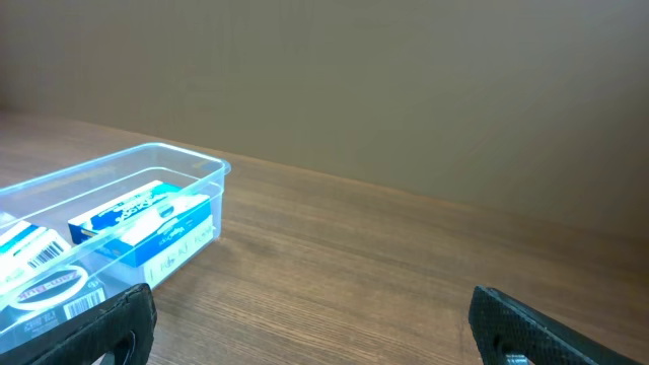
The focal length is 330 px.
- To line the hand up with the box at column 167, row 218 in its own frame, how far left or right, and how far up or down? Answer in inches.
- left by 6.1 inches and down by 3.9 inches
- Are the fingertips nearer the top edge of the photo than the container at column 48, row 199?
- no
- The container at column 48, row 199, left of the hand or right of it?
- left
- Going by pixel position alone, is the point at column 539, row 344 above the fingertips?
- no
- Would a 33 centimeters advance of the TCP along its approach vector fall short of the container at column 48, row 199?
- no
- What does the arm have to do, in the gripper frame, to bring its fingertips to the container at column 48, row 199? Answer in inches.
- left by 10.8 inches, down by 3.1 inches and forward by 8.4 inches
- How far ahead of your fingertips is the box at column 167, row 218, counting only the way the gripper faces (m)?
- 0.211 meters
